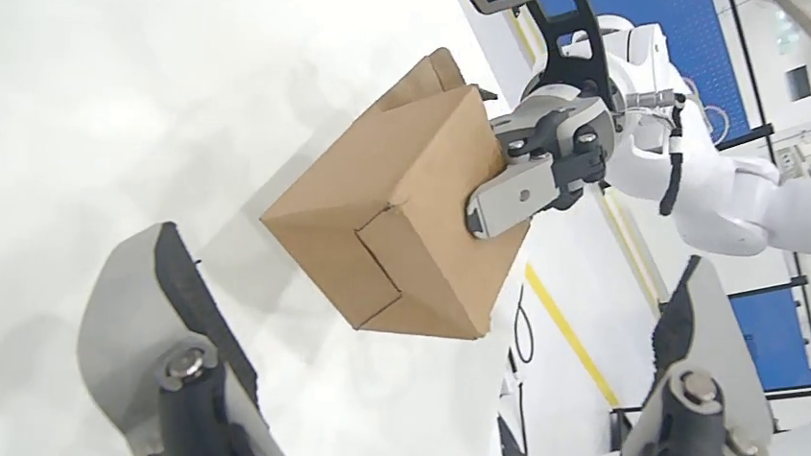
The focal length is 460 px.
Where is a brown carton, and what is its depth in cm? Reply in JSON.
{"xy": [400, 205], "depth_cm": 16.0}
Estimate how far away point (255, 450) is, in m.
0.072
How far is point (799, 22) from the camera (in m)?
4.808
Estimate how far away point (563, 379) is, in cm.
205.5
